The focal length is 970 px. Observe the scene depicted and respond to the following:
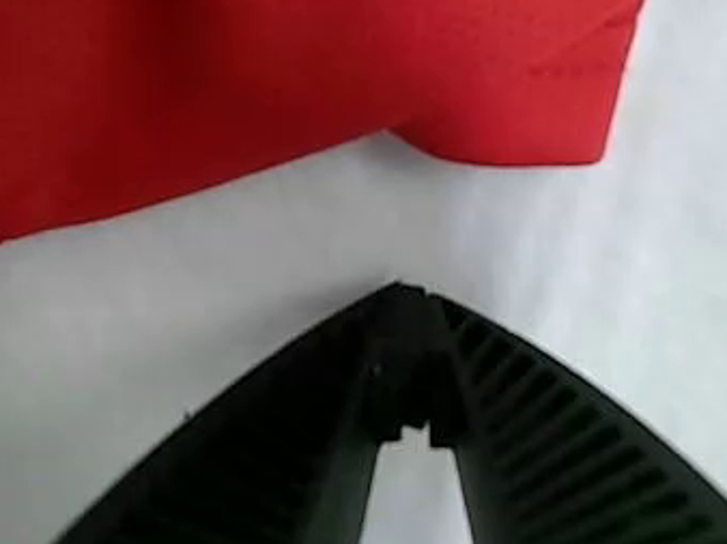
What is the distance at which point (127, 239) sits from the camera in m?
0.14

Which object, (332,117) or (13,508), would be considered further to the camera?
(13,508)

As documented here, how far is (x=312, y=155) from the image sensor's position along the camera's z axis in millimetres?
131

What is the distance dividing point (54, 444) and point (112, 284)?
25mm

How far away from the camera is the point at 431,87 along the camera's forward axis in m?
0.12

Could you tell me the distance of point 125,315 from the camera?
0.14 m

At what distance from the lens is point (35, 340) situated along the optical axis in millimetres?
148

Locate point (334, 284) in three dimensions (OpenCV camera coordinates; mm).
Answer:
(-4, 2, 133)

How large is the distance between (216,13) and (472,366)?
5.1 cm

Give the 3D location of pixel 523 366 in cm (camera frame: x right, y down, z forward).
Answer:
(1.9, 1.1, 11.6)

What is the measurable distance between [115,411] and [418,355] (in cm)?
5.1

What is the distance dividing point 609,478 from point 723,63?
0.05 m

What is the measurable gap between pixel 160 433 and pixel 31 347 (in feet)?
0.07

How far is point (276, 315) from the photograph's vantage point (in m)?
0.14

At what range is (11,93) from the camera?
12.3 centimetres

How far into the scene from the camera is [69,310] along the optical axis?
145mm

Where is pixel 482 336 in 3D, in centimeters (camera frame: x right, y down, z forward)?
(1.5, 0.8, 12.3)

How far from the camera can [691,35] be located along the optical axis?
0.11 metres
